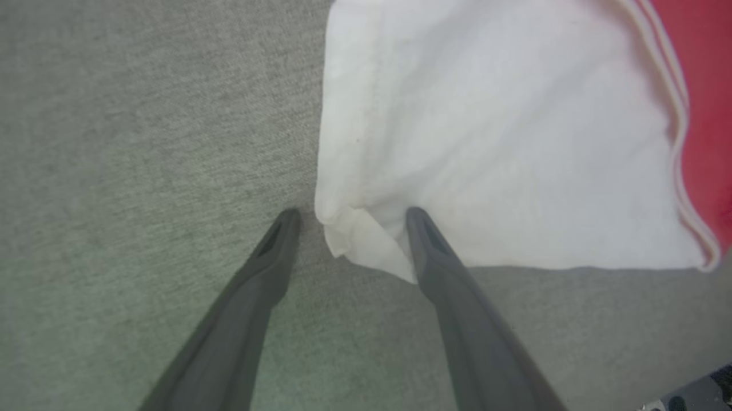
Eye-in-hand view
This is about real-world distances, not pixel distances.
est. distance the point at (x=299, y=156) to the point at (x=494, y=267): 3.2 in
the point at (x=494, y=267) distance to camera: 4.0 in
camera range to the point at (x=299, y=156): 3.7 in
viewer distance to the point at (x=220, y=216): 3.7 in
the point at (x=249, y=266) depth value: 3.0 in
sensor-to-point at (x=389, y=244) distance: 3.8 in
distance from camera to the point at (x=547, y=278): 4.0 in
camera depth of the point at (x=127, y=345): 3.7 in
